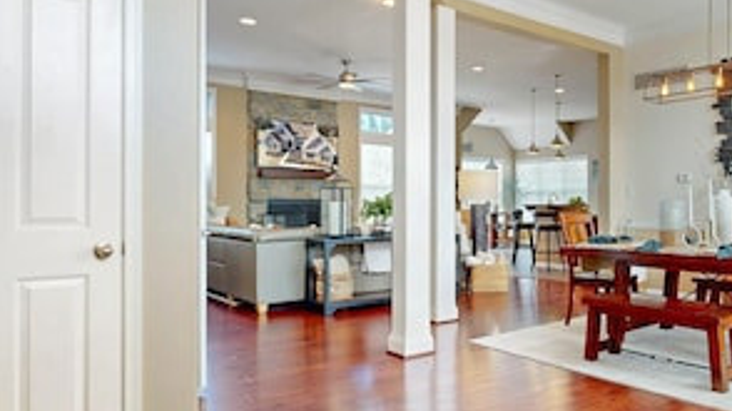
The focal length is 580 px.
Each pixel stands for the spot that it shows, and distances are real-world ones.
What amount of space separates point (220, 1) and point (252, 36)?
1252mm

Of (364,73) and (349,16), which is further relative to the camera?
(364,73)

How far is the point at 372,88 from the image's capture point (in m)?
10.5

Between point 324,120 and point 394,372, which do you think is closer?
point 394,372

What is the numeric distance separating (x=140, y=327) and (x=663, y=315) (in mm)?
2602

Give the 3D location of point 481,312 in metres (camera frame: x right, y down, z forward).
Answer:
(1.15, 1.03, 5.51)

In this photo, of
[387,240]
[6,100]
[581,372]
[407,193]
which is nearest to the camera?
[6,100]

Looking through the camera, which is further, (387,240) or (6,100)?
(387,240)

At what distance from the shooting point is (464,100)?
36.1 ft

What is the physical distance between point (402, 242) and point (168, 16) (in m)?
2.00

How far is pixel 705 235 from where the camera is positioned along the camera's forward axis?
3.58m

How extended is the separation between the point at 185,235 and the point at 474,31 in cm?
493

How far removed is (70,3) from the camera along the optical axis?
8.08ft

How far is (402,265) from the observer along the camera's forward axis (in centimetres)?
403

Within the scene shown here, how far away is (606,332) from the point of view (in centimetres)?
431

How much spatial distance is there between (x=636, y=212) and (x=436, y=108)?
295 cm

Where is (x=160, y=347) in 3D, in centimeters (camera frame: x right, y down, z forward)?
(-73, 55, 262)

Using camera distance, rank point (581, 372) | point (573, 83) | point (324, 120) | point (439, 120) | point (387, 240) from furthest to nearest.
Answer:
point (324, 120) > point (573, 83) > point (387, 240) > point (439, 120) > point (581, 372)

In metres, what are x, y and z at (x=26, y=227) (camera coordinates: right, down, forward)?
(-1.08, 0.08, 2.43)

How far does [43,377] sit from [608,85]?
5.74 m

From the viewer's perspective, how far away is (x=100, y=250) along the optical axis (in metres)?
2.51

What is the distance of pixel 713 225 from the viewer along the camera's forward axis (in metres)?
3.43

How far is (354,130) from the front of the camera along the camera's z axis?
11202 mm
